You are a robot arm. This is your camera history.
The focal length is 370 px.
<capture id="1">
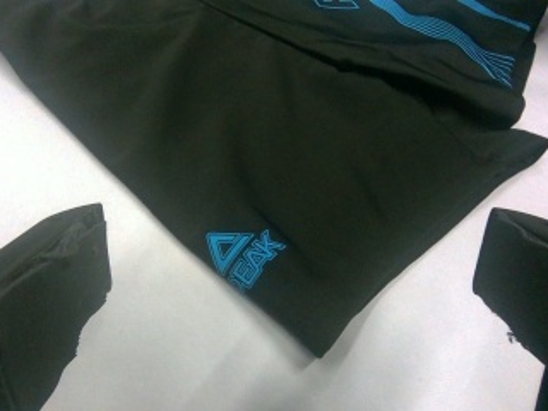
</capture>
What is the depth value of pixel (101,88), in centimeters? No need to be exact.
The depth of pixel (101,88) is 22 centimeters.
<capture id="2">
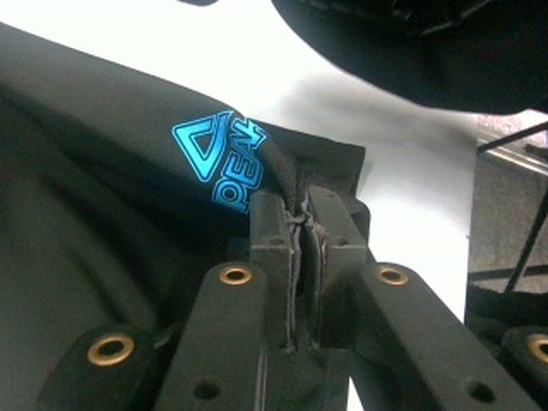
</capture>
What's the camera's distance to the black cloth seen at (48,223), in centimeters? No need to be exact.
From the lens, the black cloth seen at (48,223) is about 19 centimeters away.
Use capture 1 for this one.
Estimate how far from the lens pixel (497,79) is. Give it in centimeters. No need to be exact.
The range from the camera to pixel (497,79) is 27 centimeters.
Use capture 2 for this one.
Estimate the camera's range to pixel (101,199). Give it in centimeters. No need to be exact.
Pixel (101,199) lies at roughly 19 centimeters from the camera.
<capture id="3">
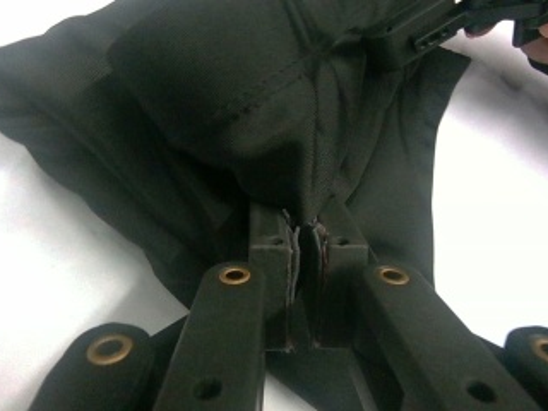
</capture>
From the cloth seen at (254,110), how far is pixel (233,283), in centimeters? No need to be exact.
Going straight from the cloth seen at (254,110) to pixel (233,283) covers 4 centimeters.
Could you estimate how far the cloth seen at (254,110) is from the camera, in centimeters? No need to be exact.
The photo places the cloth seen at (254,110) at a depth of 9 centimeters.
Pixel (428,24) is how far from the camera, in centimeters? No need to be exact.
Relative to the camera, pixel (428,24) sits at a depth of 17 centimeters.
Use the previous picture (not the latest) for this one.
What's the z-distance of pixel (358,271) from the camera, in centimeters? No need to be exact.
The camera sees pixel (358,271) at a depth of 8 centimeters.
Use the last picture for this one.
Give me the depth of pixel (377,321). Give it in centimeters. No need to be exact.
The camera sees pixel (377,321) at a depth of 7 centimeters.
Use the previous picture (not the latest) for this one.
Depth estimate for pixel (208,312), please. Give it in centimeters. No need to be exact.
Pixel (208,312) is at a depth of 6 centimeters.
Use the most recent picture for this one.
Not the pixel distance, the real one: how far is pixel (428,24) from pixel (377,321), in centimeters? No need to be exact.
A string stretched from pixel (428,24) to pixel (377,321) would measure 16 centimeters.
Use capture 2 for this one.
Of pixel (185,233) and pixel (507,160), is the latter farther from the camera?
yes
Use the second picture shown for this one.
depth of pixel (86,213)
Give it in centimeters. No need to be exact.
Pixel (86,213) sits 19 centimeters from the camera.
